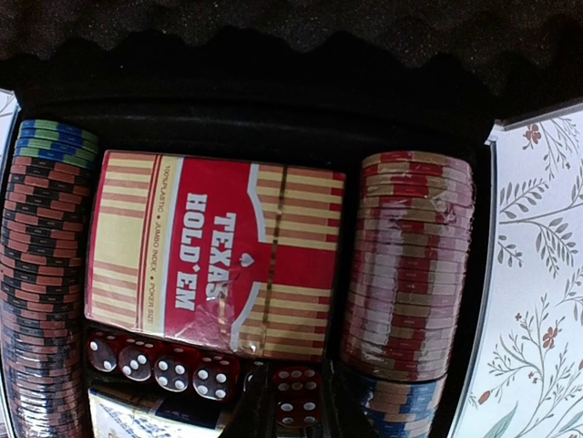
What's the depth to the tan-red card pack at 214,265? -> Approx. 9.8 centimeters.
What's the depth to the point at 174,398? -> Approx. 10.2 centimeters.
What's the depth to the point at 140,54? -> Approx. 8.5 centimeters.
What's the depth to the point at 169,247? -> Approx. 9.8 centimeters.
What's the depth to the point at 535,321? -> Approx. 12.3 centimeters.
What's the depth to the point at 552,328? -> Approx. 12.3 centimeters.
